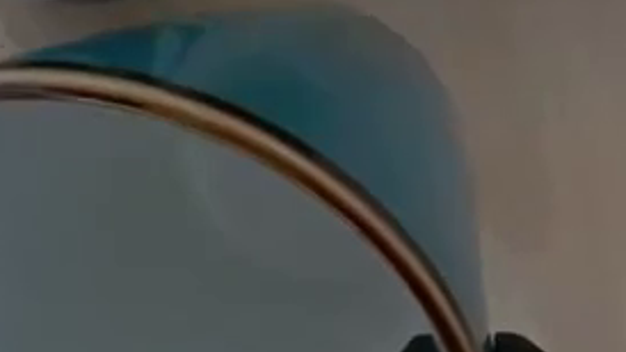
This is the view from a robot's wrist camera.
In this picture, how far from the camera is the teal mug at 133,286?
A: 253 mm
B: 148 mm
B
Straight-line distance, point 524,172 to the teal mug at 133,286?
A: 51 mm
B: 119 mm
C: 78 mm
B
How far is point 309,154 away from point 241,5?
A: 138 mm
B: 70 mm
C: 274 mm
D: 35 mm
A
